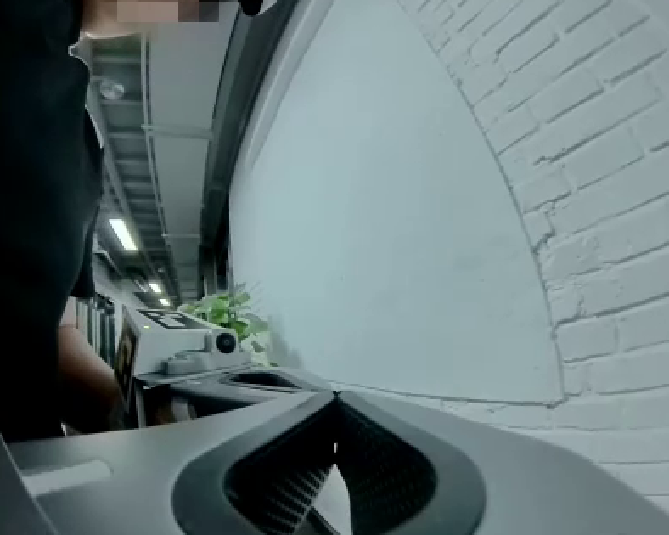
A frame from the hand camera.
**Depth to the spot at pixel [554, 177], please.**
31.5 cm

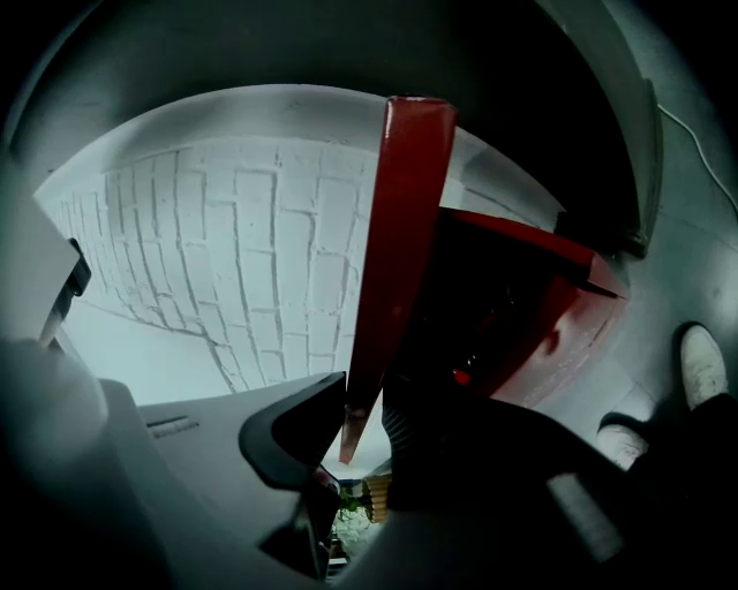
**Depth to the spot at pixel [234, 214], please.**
22.1 cm

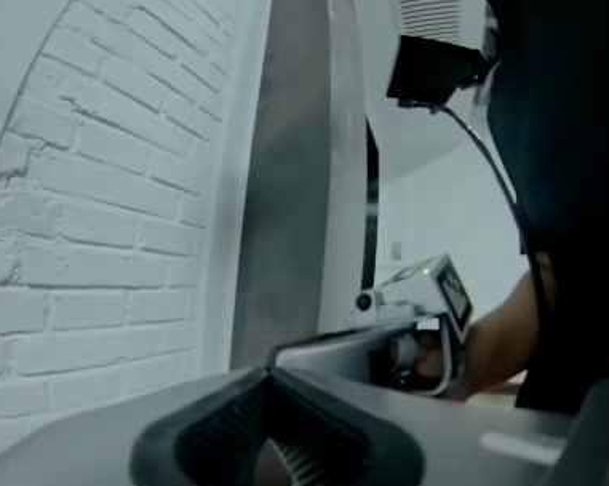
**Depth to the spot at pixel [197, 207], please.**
43.6 cm

